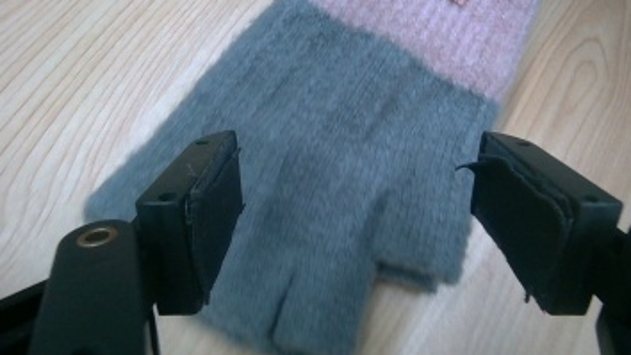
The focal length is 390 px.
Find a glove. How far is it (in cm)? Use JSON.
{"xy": [355, 147], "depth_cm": 14.5}
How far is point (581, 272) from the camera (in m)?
0.072
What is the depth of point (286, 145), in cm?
14.2
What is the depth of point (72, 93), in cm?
14.7
